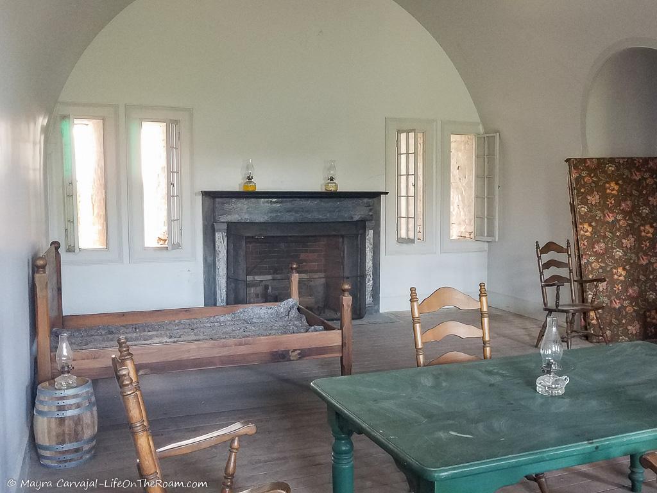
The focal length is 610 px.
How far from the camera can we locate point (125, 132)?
6.67 metres

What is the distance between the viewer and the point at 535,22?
6.35 meters

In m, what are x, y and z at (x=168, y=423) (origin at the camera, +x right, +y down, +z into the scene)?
(-1.07, 1.19, 4.10)

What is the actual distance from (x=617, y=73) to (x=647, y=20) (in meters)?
1.37

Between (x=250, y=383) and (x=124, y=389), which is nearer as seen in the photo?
(x=124, y=389)

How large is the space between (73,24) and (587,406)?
4.71 m

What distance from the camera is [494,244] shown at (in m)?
8.20

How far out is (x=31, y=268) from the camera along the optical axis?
4.04m

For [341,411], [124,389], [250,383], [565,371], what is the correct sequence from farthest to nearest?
[250,383] → [565,371] → [341,411] → [124,389]

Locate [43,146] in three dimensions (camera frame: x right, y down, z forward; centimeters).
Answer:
(-260, -92, 560)

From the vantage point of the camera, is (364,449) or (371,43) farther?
(371,43)

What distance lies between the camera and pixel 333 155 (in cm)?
750

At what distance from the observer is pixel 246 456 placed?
141 inches

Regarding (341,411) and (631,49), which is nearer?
(341,411)

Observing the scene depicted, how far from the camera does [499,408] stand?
7.32 feet

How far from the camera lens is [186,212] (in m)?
6.98

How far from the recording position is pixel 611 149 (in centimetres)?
673

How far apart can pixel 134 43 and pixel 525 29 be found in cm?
420

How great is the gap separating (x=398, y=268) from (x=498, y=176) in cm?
174

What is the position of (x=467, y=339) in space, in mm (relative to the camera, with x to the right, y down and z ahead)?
(1477, 993, 6520)

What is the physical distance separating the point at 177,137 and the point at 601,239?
186 inches

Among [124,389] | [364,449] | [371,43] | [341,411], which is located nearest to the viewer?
[124,389]

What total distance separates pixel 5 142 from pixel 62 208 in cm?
376
